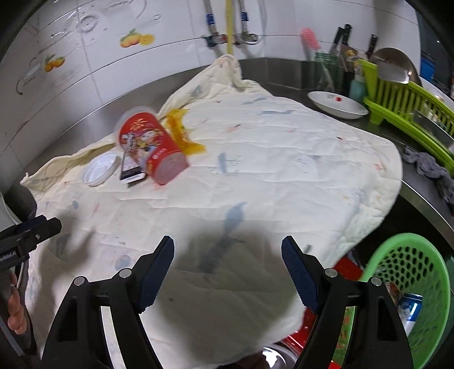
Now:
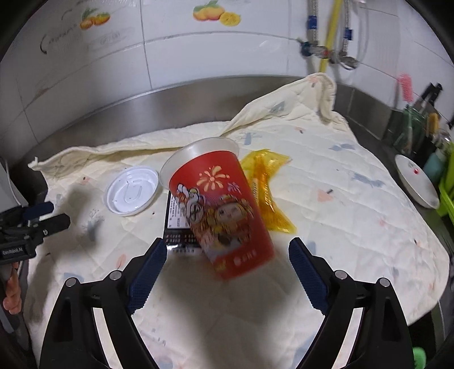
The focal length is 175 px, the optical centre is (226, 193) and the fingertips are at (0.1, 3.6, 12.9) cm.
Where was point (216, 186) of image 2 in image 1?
[140, 126]
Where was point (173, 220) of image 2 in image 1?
[126, 167]
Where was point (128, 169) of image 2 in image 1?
[96, 159]
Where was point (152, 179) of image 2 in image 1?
[112, 159]
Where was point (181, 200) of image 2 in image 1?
[124, 142]
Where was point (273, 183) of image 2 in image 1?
[193, 133]
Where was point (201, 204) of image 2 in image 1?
[134, 137]
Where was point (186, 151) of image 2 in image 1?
[124, 117]
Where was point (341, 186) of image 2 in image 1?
[249, 121]
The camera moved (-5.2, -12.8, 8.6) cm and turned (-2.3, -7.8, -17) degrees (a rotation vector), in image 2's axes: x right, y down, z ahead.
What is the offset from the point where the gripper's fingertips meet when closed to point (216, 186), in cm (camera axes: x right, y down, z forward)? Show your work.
In image 1: (140, 126)
Lens distortion: too large to triangulate
Depth ≈ 14.1 cm
Right of the camera = (x - centre x) * depth / focal length = (216 - 226) * 14.1 / 175 = -0.8 cm
Down from the camera = (y - centre y) * depth / focal length = (186 - 193) * 14.1 / 175 = -0.6 cm
From the fingertips = (right, down, depth) - fingertips = (-0.8, -0.6, 14.1) - (0.1, 3.6, 12.9) = (-0.9, -4.2, 1.2) cm
Between the fingers? no
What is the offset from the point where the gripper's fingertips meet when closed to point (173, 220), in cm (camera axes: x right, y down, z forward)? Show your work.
In image 1: (126, 167)
Lens distortion: too large to triangulate
Depth ≈ 19.1 cm
Right of the camera ≈ -6.0 cm
Down from the camera ≈ 3.1 cm
From the fingertips = (right, down, depth) - fingertips = (-6.0, 3.1, 19.1) - (0.1, 3.6, 12.9) = (-6.1, -0.5, 6.2) cm
Between the fingers? no
